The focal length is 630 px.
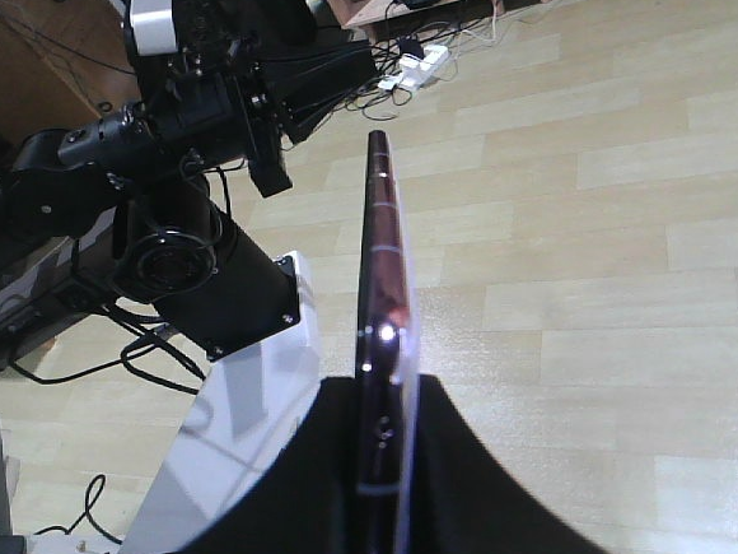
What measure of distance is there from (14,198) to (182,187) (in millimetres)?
101

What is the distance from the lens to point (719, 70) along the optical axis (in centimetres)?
155.0

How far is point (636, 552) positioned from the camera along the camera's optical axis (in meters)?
1.06

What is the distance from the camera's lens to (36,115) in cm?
232.4

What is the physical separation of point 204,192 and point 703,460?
3.341 ft

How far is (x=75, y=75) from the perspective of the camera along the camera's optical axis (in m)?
2.23

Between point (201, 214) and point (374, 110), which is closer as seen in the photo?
point (201, 214)

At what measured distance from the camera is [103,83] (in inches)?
91.43

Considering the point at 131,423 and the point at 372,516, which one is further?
the point at 131,423

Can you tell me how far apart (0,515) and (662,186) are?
1388 millimetres

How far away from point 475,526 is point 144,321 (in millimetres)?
471

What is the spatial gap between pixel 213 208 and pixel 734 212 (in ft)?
4.07

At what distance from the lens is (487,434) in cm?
129.2

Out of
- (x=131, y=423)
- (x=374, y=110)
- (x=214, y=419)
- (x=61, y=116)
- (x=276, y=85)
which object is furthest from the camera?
(x=61, y=116)

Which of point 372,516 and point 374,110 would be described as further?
point 374,110

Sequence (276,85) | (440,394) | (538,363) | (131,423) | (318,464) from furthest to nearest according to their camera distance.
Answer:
(131,423), (538,363), (276,85), (440,394), (318,464)

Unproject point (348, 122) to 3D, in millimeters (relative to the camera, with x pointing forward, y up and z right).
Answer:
(2092, 513, -68)

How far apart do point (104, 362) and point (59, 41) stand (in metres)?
1.12

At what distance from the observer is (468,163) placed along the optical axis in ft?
5.75

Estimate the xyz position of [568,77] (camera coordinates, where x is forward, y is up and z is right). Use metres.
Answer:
(1.773, 0.567, 0.565)

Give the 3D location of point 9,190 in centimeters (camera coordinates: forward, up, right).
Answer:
(40.0, 5.4, -22.4)

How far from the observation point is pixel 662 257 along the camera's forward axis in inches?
53.92

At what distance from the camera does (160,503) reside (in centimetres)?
51.2
